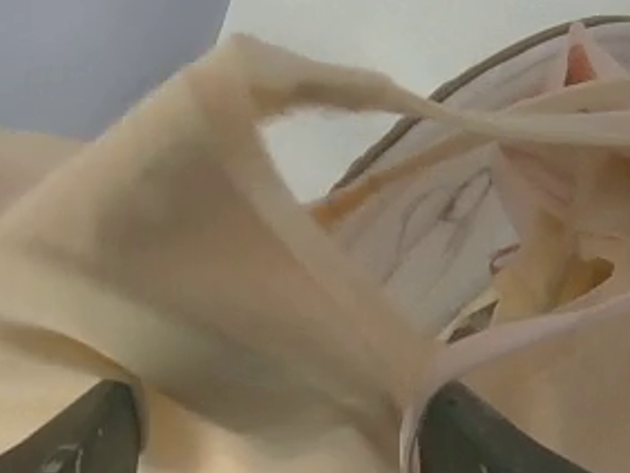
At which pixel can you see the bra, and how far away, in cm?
(195,322), 13.0 cm

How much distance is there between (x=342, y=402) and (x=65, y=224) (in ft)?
0.172

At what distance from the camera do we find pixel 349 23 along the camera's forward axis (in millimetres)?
472

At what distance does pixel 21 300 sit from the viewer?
0.126 m

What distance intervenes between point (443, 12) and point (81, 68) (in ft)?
1.066

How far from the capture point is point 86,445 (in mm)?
108

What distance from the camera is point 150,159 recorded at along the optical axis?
11.7cm

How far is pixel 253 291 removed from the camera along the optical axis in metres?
0.128

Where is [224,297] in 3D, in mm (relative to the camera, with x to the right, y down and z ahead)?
(-13, 9, 128)

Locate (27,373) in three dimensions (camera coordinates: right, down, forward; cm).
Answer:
(-4.8, 2.3, 14.2)

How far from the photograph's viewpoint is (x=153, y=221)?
0.397ft

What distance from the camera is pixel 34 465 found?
98mm

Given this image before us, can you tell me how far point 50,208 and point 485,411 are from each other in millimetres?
67

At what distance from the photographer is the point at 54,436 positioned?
0.108 metres
